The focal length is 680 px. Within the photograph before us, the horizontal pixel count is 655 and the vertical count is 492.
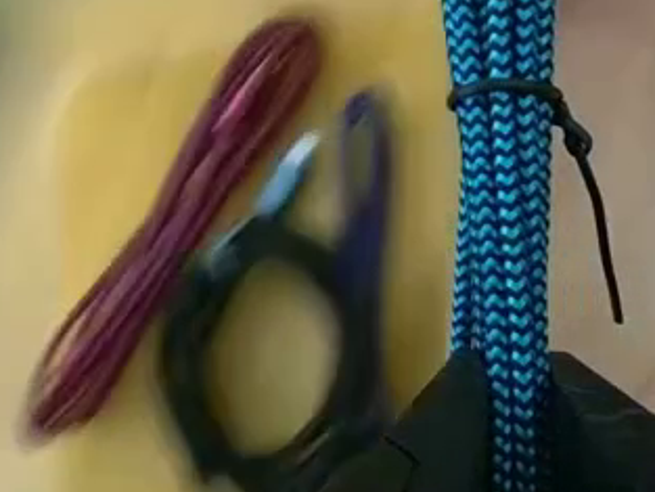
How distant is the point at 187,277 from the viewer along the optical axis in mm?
242

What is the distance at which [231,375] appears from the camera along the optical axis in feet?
0.79

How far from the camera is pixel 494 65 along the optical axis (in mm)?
95

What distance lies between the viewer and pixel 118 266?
0.835 ft

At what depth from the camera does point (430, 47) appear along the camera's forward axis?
0.23 m

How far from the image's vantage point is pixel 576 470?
0.257 ft

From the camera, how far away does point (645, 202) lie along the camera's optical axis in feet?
0.63

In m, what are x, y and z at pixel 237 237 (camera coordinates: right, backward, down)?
(-0.029, -0.236, -0.003)

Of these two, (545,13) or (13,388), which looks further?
(13,388)

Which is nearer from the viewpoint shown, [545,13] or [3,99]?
[545,13]

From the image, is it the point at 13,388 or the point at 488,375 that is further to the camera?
the point at 13,388

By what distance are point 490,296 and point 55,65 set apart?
0.24m

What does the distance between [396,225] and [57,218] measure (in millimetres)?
141

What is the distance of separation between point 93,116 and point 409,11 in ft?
0.44

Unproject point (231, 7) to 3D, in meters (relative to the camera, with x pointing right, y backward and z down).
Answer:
(-0.035, -0.268, -0.090)

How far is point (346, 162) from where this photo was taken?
0.24m

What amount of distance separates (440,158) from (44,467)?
0.597ft

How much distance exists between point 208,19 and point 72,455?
0.17m

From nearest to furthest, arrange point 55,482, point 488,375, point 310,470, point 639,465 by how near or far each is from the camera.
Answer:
point 639,465 < point 488,375 < point 310,470 < point 55,482

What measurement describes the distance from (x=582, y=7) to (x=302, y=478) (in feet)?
0.57

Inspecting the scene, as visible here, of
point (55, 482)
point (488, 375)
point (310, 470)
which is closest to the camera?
point (488, 375)

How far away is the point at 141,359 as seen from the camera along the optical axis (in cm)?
25.8

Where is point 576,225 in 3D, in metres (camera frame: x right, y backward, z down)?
(0.077, -0.200, -0.007)
